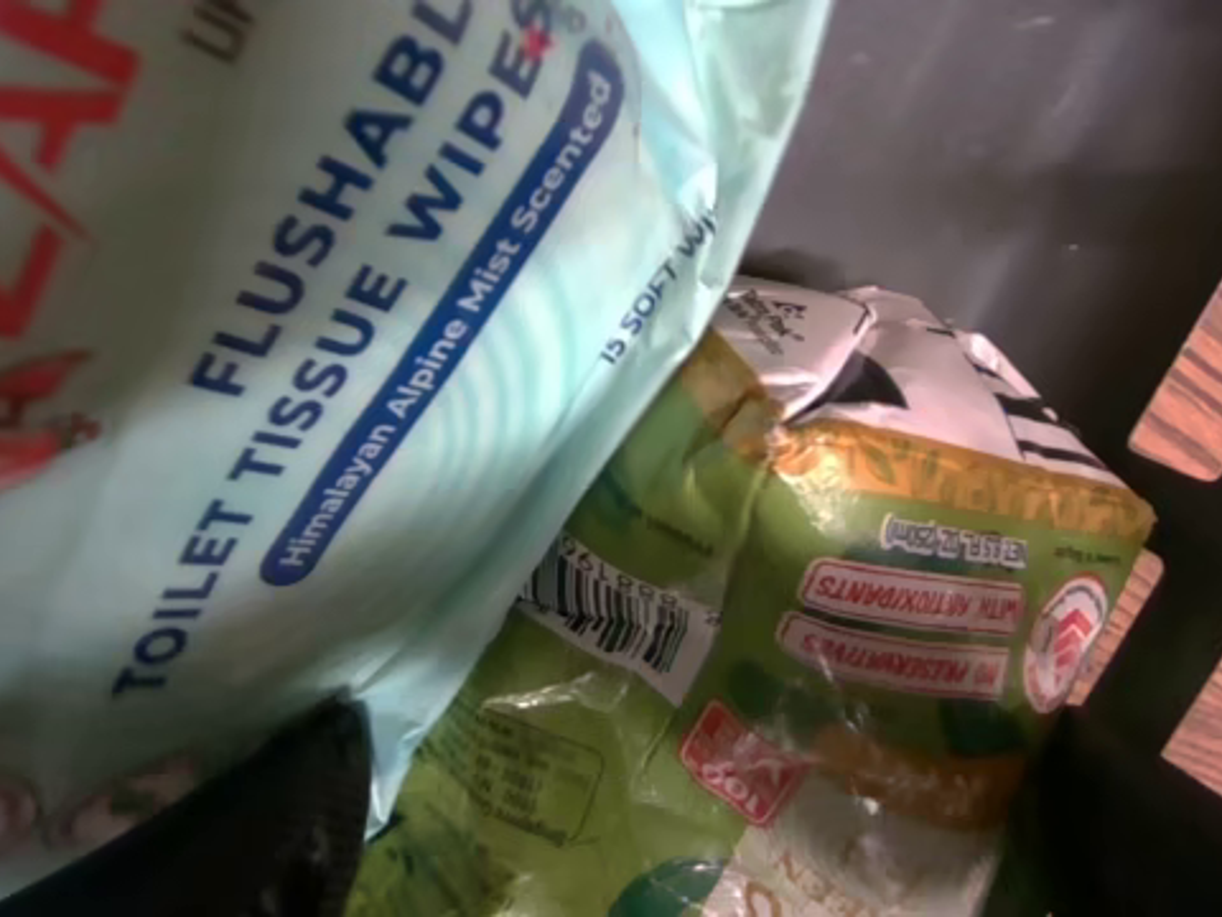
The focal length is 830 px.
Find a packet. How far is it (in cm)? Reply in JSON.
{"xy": [737, 737], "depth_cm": 7.7}
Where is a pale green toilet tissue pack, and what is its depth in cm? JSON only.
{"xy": [306, 250], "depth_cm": 6.2}
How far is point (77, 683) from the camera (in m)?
0.070
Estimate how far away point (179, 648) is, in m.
0.073
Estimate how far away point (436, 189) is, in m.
0.065
